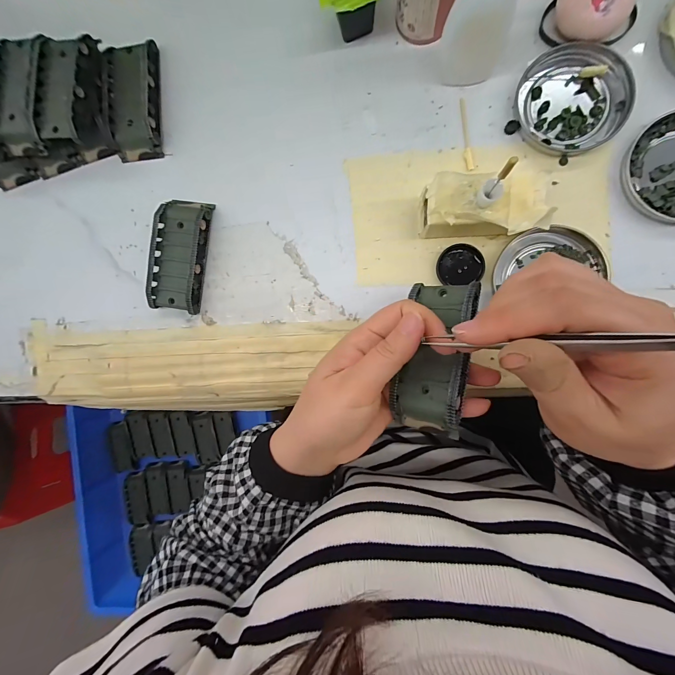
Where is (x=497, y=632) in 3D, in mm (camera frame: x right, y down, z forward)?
(75, 138, 143)

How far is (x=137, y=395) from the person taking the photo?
0.285 meters

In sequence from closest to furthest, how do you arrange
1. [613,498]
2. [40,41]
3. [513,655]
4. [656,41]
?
[513,655], [613,498], [656,41], [40,41]

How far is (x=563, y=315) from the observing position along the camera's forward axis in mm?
119

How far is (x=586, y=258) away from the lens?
0.772 feet

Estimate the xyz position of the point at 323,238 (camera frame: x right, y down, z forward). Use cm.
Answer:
(-1.2, -8.5, 26.4)

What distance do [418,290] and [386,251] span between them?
5.8cm

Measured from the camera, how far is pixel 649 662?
0.130 metres

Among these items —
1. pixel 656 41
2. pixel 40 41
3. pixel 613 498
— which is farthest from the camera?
pixel 40 41

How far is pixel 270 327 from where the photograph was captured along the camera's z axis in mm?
268

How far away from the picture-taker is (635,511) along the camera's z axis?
16.4cm

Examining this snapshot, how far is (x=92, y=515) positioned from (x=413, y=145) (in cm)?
76.9

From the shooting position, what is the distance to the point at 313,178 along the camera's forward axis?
0.264 m

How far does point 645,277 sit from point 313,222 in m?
0.262

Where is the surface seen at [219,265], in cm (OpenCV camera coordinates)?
(-10.6, -6.5, 27.6)

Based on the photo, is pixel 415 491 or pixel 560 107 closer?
pixel 415 491

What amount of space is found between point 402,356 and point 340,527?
10.6 centimetres

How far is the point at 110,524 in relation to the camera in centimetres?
59.2

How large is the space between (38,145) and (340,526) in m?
0.396

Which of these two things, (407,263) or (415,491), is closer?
(415,491)

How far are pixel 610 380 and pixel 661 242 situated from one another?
182 millimetres

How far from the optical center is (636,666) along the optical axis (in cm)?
13.0

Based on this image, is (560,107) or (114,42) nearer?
(560,107)
